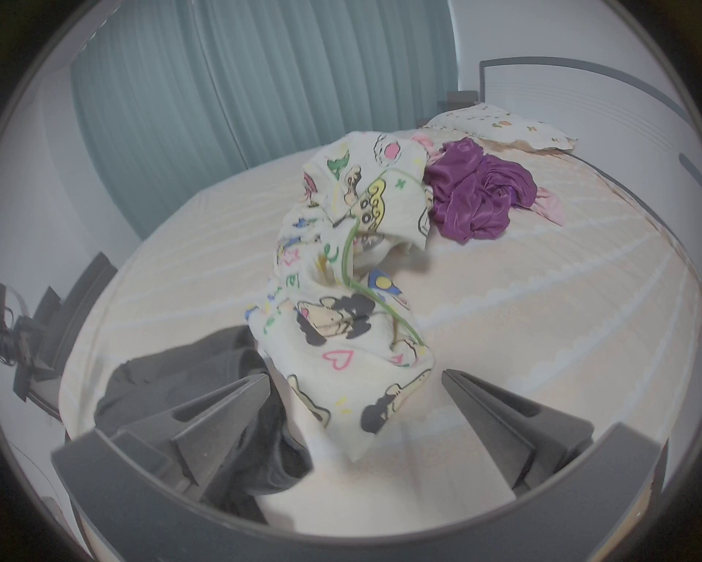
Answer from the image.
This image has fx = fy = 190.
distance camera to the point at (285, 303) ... 15.5 cm
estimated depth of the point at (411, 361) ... 10.9 cm
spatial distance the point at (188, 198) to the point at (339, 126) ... 146.4 cm
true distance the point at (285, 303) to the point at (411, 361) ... 10.9 cm
